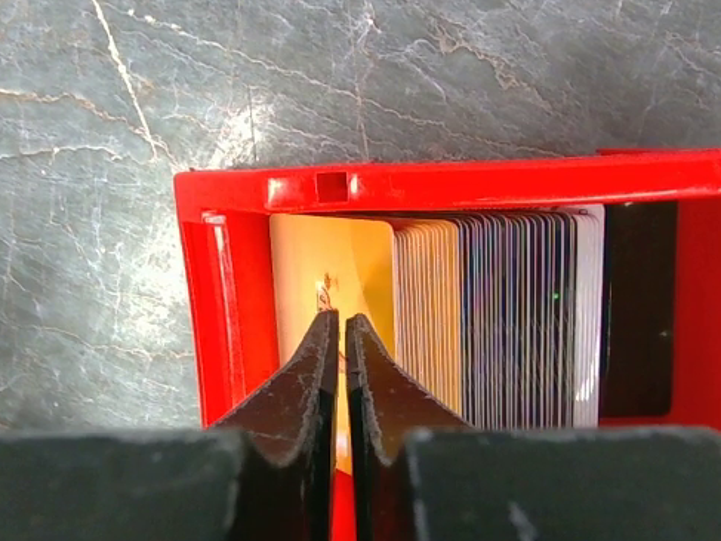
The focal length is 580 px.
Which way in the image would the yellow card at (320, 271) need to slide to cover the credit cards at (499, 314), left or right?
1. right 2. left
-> 1.
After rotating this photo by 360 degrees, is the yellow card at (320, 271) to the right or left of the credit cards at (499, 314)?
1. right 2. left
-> 2.
